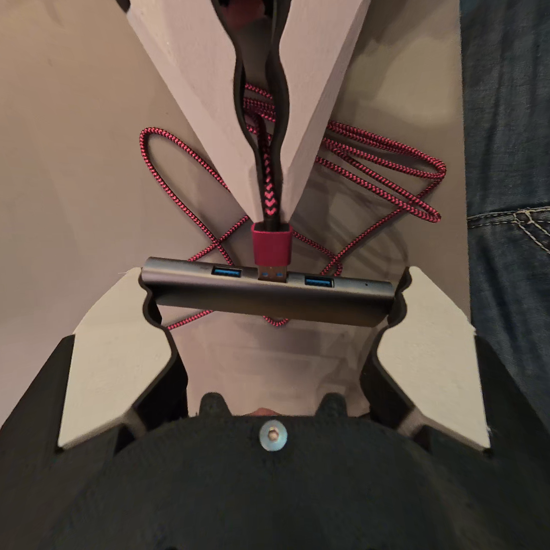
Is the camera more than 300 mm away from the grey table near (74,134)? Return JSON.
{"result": false}
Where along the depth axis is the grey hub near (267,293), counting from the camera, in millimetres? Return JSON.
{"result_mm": 100}
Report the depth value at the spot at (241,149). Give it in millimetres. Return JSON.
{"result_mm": 68}
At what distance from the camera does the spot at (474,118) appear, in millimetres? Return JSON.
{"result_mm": 204}
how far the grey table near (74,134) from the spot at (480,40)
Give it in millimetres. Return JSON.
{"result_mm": 332}
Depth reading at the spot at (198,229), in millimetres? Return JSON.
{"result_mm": 169}
